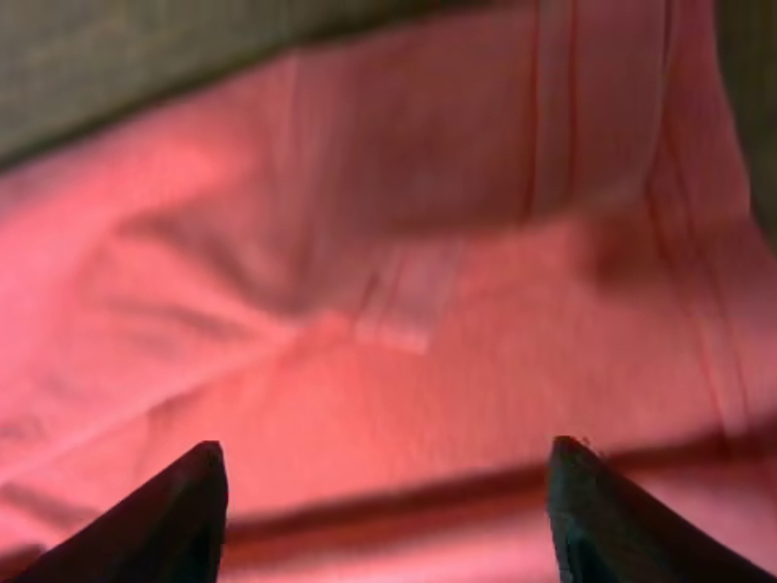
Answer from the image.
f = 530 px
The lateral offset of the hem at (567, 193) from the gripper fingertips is forty-one millimetres to the right.
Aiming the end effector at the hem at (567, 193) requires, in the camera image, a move up.
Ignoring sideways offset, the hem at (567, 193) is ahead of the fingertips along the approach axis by forty-four millimetres.
